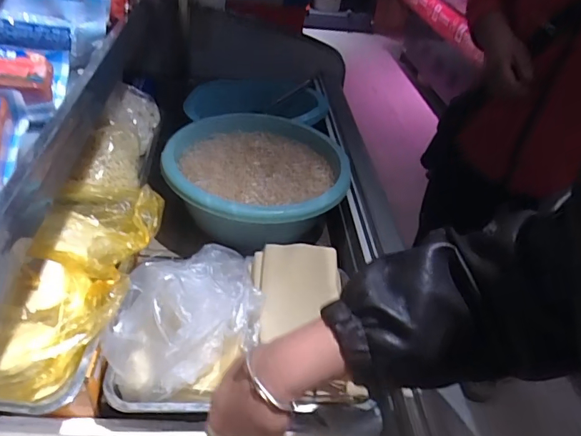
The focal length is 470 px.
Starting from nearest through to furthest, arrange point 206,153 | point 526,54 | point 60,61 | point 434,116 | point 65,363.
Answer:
point 60,61, point 65,363, point 526,54, point 206,153, point 434,116

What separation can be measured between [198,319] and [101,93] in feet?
1.917

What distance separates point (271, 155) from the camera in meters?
1.030

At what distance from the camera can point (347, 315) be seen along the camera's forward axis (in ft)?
1.332

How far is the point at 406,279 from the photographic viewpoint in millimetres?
405

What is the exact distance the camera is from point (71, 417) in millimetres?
644

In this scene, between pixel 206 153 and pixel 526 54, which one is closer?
pixel 526 54

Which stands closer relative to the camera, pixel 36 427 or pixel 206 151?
pixel 36 427

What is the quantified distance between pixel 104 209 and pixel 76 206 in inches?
1.76

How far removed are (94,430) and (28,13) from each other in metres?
0.532

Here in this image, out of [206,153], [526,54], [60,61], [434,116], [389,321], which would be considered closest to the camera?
[389,321]

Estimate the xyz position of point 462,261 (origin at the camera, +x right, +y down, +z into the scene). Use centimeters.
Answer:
(14.4, 3.6, 40.6)

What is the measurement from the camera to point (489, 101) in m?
0.958

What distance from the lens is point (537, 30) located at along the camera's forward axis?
0.866 m

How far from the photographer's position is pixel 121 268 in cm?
71.4

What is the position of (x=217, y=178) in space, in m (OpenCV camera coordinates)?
(-0.148, -0.080, 0.942)

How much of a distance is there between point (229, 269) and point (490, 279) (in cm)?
48.1

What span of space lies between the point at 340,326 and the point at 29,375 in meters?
0.384

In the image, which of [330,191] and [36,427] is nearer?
[36,427]

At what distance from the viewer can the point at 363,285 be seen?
1.340 feet

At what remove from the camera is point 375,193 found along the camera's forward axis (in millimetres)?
2129

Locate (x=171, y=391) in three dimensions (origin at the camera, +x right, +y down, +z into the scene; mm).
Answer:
(-163, 236, 630)

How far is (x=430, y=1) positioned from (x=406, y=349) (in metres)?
2.646
